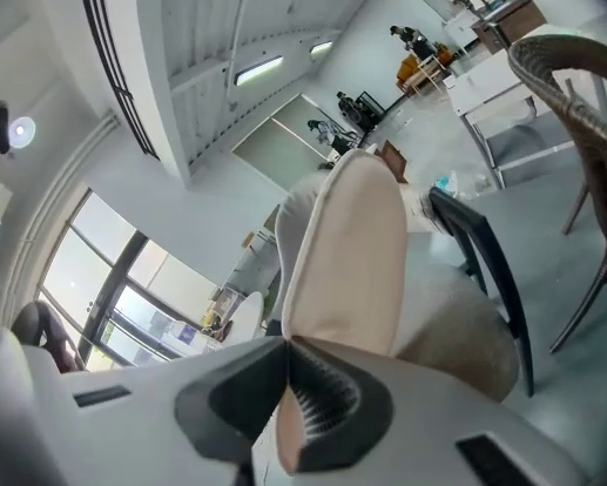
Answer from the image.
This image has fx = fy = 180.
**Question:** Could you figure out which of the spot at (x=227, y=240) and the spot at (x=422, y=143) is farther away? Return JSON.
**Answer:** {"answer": "spot at (x=227, y=240)"}

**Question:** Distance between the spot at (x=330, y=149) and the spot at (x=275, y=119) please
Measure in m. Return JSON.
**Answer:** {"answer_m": 1.71}

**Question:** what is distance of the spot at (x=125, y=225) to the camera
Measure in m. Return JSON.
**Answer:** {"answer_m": 2.45}

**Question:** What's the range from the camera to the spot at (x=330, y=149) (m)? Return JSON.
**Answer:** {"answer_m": 4.69}

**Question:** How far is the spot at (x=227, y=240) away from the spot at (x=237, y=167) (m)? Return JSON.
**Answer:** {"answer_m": 1.55}

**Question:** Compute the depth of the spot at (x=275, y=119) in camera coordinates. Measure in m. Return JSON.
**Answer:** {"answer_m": 4.16}

